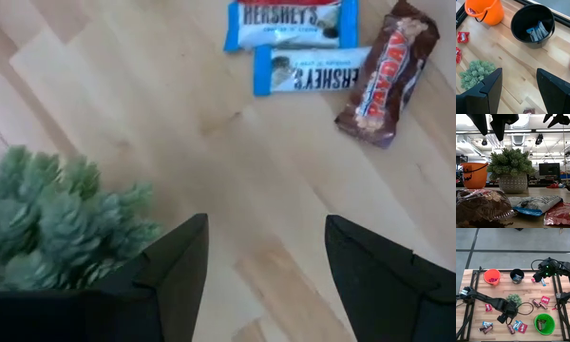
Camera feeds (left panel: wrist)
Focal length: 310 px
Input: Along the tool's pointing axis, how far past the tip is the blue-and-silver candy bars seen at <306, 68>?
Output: Still 131 mm.
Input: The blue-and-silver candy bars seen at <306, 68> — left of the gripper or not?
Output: no
